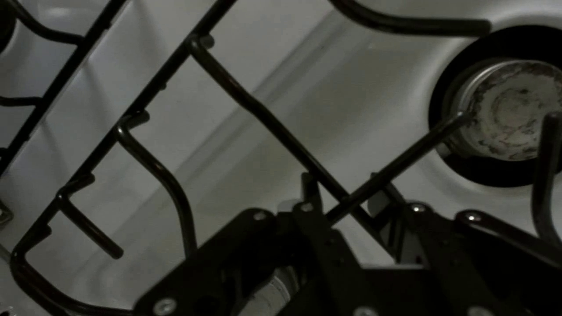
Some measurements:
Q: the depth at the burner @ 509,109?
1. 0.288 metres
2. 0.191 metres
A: 2
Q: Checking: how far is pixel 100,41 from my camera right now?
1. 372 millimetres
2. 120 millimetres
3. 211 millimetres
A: 3
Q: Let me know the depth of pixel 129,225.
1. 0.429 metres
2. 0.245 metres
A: 2
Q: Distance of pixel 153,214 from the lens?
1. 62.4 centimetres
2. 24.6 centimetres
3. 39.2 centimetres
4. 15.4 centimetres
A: 2
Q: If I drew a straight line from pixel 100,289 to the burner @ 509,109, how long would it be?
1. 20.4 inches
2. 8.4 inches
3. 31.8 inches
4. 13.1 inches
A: 4
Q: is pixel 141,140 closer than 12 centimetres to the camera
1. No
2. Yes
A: 1
